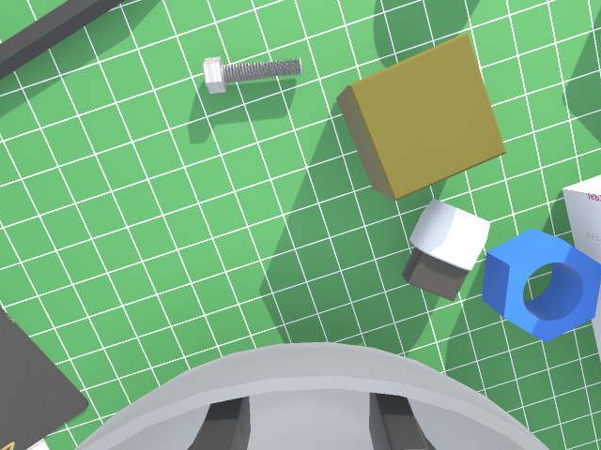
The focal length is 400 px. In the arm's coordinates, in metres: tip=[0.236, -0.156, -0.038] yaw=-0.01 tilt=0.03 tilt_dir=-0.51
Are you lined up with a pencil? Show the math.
Pencil: at (8, 57)
Where the gripper would land: (307, 357)
Offset right in the image ≈ -0.089 m
Offset up in the image ≈ 0.094 m
Image right, in the arm's axes = (cos(yaw), sin(yaw)) = (cos(-0.01), sin(-0.01)) = (1.000, -0.010)
Image up, in the arm's axes = (-sin(yaw), cos(yaw)) = (0.010, 1.000)
Move = offset right × image right + offset up × image up = -0.089 × (1.000, -0.010) + 0.094 × (0.010, 1.000) = (-0.088, 0.095) m
Target = tip + move = (0.236, -0.156) + (-0.088, 0.095) = (0.148, -0.061) m
Distance to move = √((-0.088)² + 0.095²) = 0.129 m
Lined up (within 0.02 m)? 0.129 ≥ 0.02, so no
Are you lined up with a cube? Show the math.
Cube: at (422, 119)
Where the gripper would land: (307, 357)
Offset right in the image ≈ 0.030 m
Offset up in the image ≈ 0.074 m
Image right, in the arm's axes = (cos(yaw), sin(yaw)) = (cos(-0.01), sin(-0.01)) = (1.000, -0.010)
Image up, in the arm's axes = (-sin(yaw), cos(yaw)) = (0.010, 1.000)
Move = offset right × image right + offset up × image up = 0.030 × (1.000, -0.010) + 0.074 × (0.010, 1.000) = (0.031, 0.074) m
Target = tip + move = (0.236, -0.156) + (0.031, 0.074) = (0.267, -0.082) m
Distance to move = √(0.031² + 0.074²) = 0.080 m
Lined up (within 0.02 m)? 0.080 ≥ 0.02, so no
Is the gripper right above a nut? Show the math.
Nut: at (562, 292)
Where the gripper would land: (307, 357)
Offset right in the image ≈ 0.093 m
Offset up in the image ≈ 0.015 m
Image right, in the arm's axes = (cos(yaw), sin(yaw)) = (cos(-0.01), sin(-0.01)) = (1.000, -0.010)
Image up, in the arm's axes = (-sin(yaw), cos(yaw)) = (0.010, 1.000)
Move = offset right × image right + offset up × image up = 0.093 × (1.000, -0.010) + 0.015 × (0.010, 1.000) = (0.093, 0.014) m
Target = tip + move = (0.236, -0.156) + (0.093, 0.014) = (0.329, -0.142) m
Distance to move = √(0.093² + 0.014²) = 0.094 m
Lined up (within 0.02 m)? 0.094 ≥ 0.02, so no
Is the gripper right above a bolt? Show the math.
Bolt: at (244, 72)
Where the gripper would land: (307, 357)
Offset right in the image ≈ -0.018 m
Offset up in the image ≈ 0.091 m
Image right, in the arm's axes = (cos(yaw), sin(yaw)) = (cos(-0.01), sin(-0.01)) = (1.000, -0.010)
Image up, in the arm's axes = (-sin(yaw), cos(yaw)) = (0.010, 1.000)
Move = offset right × image right + offset up × image up = -0.018 × (1.000, -0.010) + 0.091 × (0.010, 1.000) = (-0.017, 0.091) m
Target = tip + move = (0.236, -0.156) + (-0.017, 0.091) = (0.219, -0.065) m
Distance to move = √((-0.017)² + 0.091²) = 0.093 m
Lined up (within 0.02 m)? 0.093 ≥ 0.02, so no
